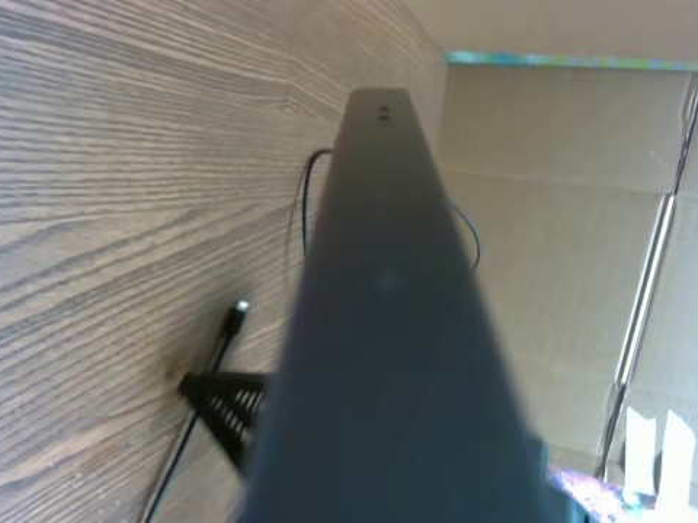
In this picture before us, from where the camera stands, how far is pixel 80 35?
22.4 centimetres

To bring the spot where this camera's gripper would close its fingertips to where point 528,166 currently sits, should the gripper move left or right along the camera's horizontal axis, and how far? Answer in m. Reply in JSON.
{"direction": "right", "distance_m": 0.363}

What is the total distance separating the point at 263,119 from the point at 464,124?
2.302ft

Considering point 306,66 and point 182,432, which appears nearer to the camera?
point 182,432

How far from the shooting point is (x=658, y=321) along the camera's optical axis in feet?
2.998

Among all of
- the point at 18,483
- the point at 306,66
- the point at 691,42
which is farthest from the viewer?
the point at 691,42

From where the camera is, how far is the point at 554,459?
1035 millimetres

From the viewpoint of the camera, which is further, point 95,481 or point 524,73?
point 524,73

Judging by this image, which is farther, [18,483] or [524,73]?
[524,73]

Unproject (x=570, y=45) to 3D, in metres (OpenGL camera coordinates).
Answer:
(0.372, 0.362, -0.794)

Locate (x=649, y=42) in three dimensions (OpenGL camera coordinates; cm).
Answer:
(46.4, 33.8, -73.0)

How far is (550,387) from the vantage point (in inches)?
39.85

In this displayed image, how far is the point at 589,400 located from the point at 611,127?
55.1 cm

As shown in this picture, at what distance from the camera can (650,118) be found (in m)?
0.863

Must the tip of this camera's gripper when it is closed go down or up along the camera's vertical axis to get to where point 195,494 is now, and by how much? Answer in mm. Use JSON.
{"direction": "down", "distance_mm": 157}

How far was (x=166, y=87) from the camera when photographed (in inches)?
11.05

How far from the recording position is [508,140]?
962 millimetres

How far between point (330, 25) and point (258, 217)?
0.214 metres

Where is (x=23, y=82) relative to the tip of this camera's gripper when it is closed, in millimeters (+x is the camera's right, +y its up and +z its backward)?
(-141, 113, -109)

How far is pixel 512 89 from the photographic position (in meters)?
0.946

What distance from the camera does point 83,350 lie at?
0.844 ft

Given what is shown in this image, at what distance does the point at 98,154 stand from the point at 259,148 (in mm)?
156

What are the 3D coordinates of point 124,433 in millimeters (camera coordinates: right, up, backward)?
(-143, -110, -296)

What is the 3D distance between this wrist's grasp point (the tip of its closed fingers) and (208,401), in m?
0.249

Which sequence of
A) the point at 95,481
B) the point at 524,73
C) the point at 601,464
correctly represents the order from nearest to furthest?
1. the point at 95,481
2. the point at 524,73
3. the point at 601,464

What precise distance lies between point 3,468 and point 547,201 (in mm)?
947

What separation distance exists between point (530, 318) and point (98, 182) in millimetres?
928
